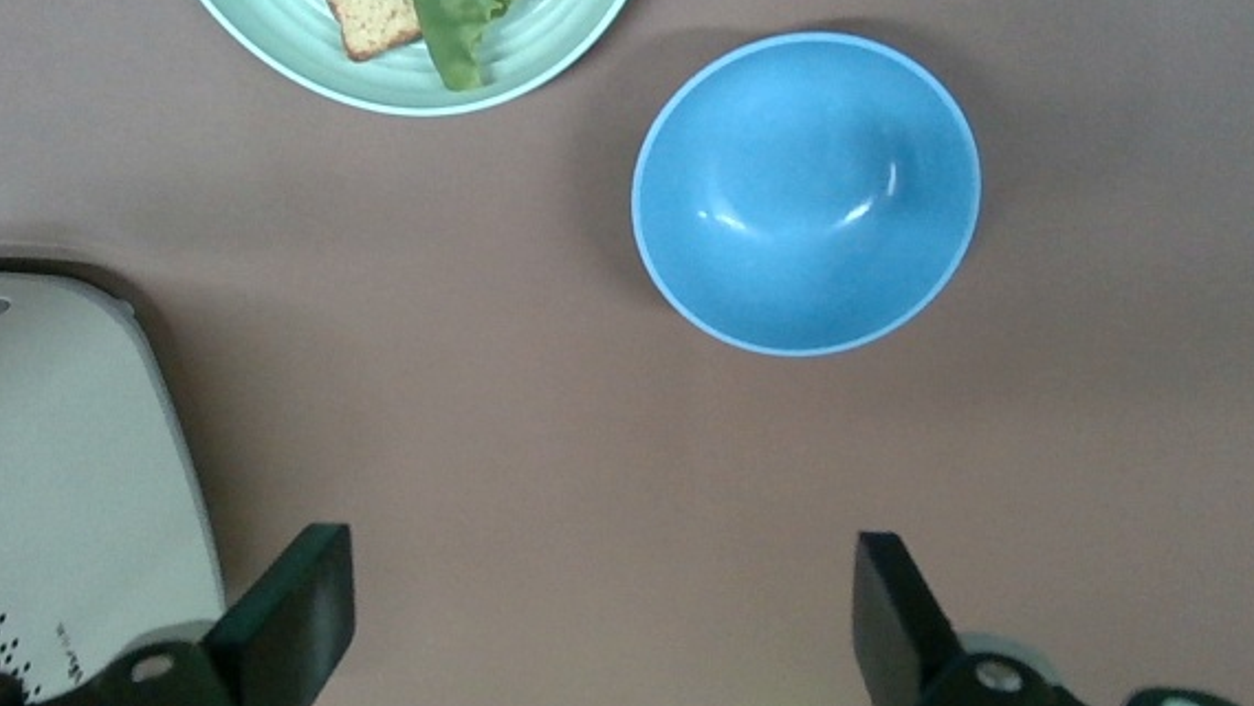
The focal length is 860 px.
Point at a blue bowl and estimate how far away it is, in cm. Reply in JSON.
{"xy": [806, 185], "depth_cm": 37.5}
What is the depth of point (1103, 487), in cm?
45.4
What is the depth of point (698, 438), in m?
0.449
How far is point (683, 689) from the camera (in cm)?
53.0
